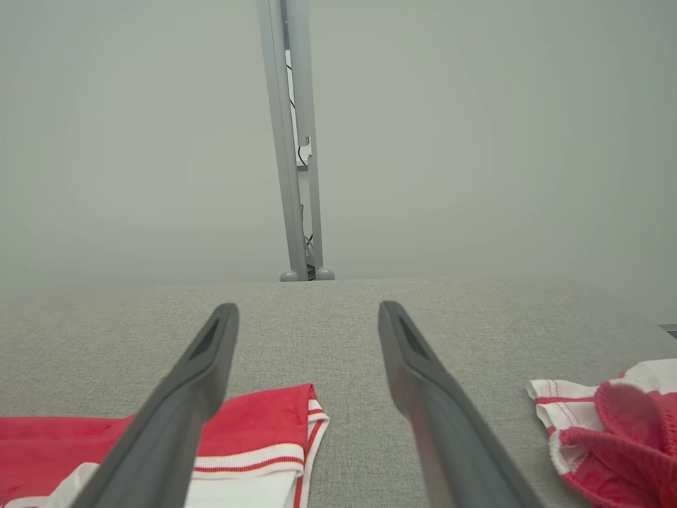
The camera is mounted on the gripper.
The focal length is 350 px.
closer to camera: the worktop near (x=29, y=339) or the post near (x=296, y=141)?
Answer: worktop
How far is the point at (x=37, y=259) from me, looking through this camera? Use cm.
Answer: 70.2
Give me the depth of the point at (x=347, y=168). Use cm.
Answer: 66.4
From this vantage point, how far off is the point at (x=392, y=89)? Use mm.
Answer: 612
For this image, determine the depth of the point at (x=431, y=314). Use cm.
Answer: 35.4
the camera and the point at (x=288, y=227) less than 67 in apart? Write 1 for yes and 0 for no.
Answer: 1
